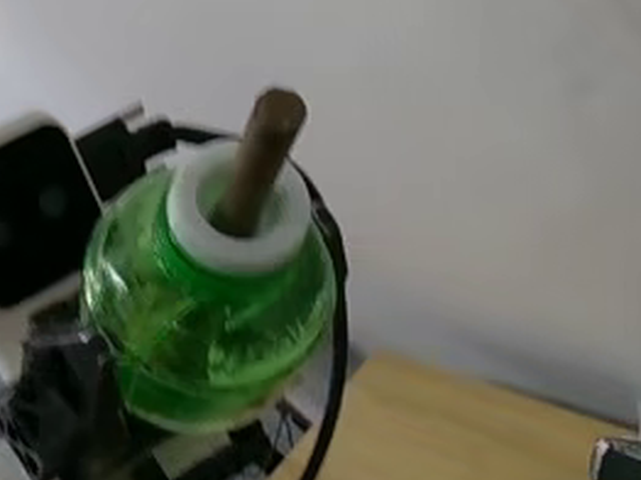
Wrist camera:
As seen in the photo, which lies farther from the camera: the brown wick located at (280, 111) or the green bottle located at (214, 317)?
the green bottle

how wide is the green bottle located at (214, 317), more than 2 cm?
yes

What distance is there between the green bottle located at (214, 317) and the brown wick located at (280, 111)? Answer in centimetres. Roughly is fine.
4 cm

